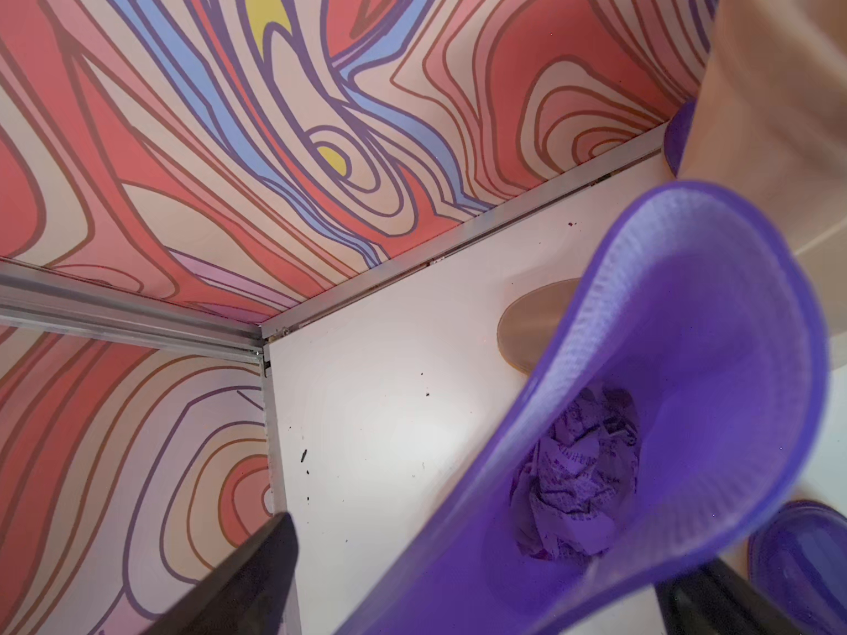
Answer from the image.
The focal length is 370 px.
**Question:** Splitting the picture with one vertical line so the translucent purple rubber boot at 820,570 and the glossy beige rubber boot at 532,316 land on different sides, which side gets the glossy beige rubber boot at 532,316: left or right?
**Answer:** Left.

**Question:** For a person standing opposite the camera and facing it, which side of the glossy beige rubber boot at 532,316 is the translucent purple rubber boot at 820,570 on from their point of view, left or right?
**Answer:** Left.

